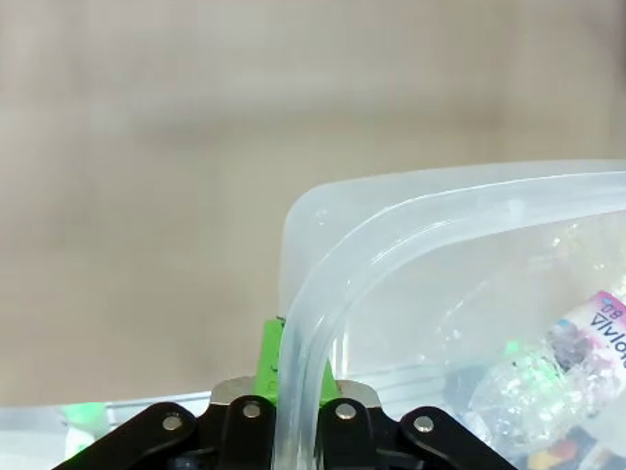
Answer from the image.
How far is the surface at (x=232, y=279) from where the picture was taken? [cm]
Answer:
42.4 centimetres.
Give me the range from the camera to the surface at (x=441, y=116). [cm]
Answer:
43.3 centimetres.
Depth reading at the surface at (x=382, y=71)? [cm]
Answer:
40.5 centimetres.
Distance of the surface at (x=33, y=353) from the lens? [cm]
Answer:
39.0 centimetres.
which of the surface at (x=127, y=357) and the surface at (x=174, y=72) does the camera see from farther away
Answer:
The surface at (x=127, y=357).
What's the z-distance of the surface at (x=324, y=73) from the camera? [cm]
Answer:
39.1 centimetres.
